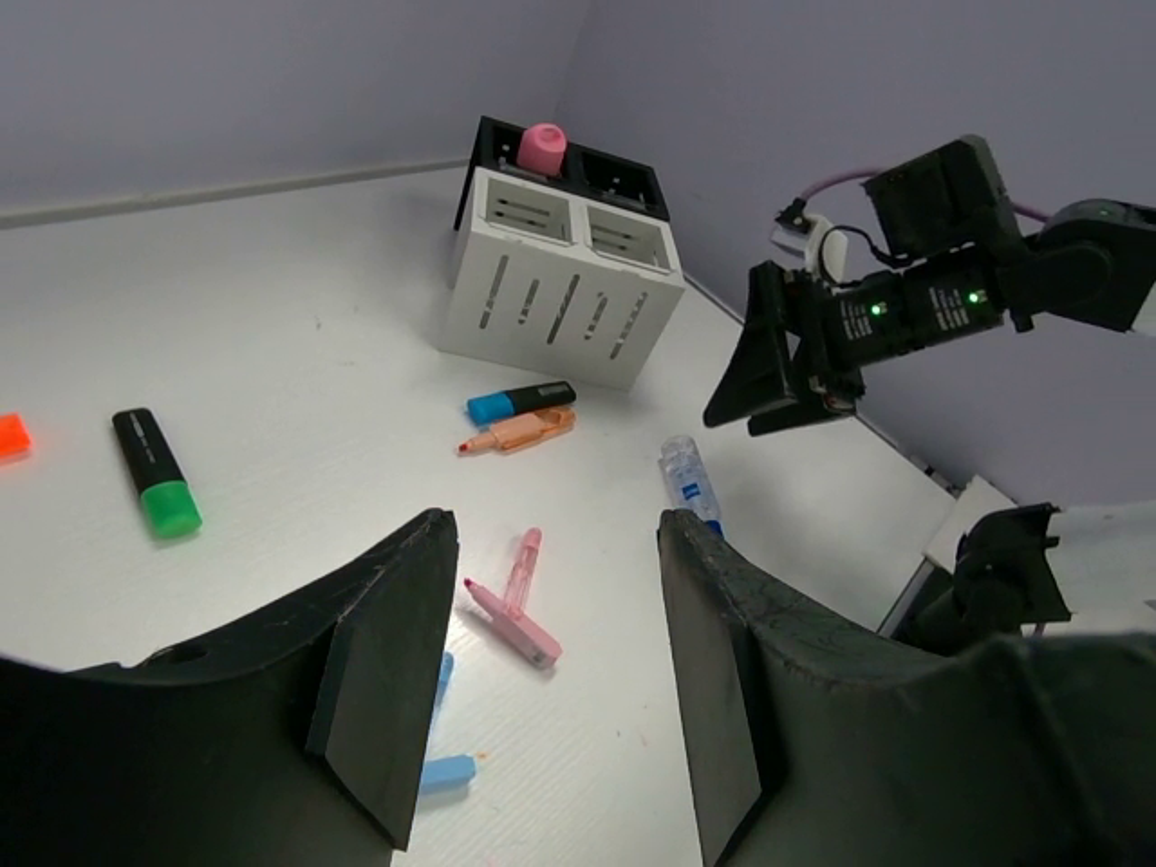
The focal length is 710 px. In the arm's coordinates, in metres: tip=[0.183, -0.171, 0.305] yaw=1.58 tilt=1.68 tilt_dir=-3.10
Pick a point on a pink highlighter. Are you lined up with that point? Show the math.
Pink highlighter: at (515, 605)
Spot straight below the gripper: below the picture
Offset right in the picture ≈ 0.057 m
Offset up in the picture ≈ 0.159 m
Picture right, in the arm's axes = (cos(yaw), sin(yaw)) = (cos(1.58), sin(1.58)) = (-0.009, 1.000)
Picture up, in the arm's axes = (-sin(yaw), cos(yaw)) = (-1.000, -0.009)
Move = offset right × picture right + offset up × picture up = 0.057 × (-0.009, 1.000) + 0.159 × (-1.000, -0.009) = (-0.160, 0.056) m
Target = tip + move = (0.183, -0.171) + (-0.160, 0.056) = (0.023, -0.115) m
Length of the move = √((-0.160)² + 0.056²) = 0.170 m
Lined up (within 0.02 m)? 0.170 ≥ 0.02, so no
